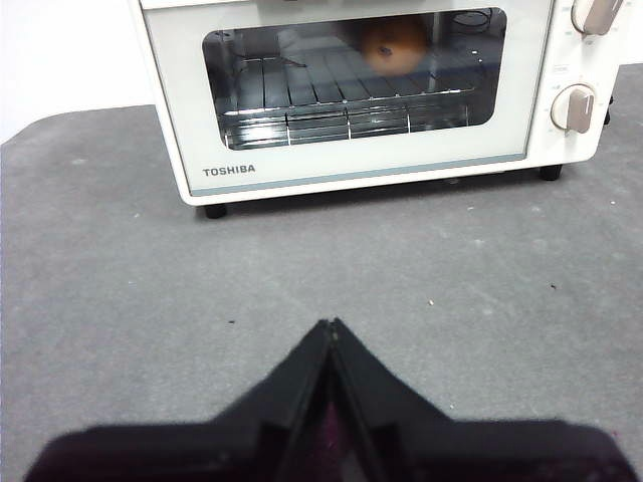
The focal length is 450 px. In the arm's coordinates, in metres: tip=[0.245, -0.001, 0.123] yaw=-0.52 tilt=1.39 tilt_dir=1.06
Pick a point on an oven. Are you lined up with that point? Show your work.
Oven: pixel (362, 166)
Spot straight below the gripper: below the image
Error right in the image ~ 0.026 m
Error up in the image ~ 0.279 m
Image right, in the arm's axes = (cos(yaw), sin(yaw)) = (cos(-0.52), sin(-0.52)) = (0.868, -0.497)
Image up, in the arm's axes = (-sin(yaw), cos(yaw)) = (0.497, 0.868)
Move = error right * image right + error up * image up = 0.026 * (0.868, -0.497) + 0.279 * (0.497, 0.868) = (0.161, 0.229) m
Target = tip + move = (0.245, -0.001) + (0.161, 0.229) = (0.406, 0.228) m
Distance to move = sqrt(0.161**2 + 0.229**2) = 0.280 m
Lined up (within 0.02 m)? 0.280 >= 0.02, so no
